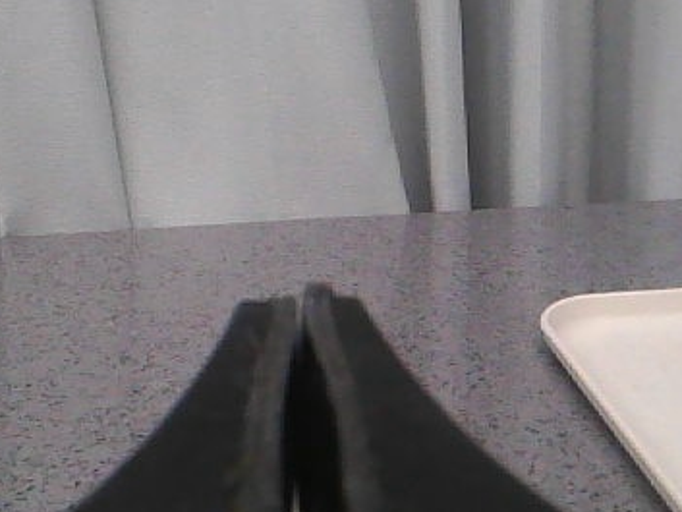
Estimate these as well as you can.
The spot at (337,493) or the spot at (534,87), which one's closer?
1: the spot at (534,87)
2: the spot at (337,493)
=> 2: the spot at (337,493)
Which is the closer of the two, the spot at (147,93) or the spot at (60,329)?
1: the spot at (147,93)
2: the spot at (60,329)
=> 2: the spot at (60,329)
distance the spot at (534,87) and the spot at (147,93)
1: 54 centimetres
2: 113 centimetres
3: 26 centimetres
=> 3: 26 centimetres
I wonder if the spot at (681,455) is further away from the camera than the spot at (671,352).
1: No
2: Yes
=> 1: No
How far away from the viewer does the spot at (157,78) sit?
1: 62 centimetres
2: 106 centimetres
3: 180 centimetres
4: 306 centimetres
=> 1: 62 centimetres
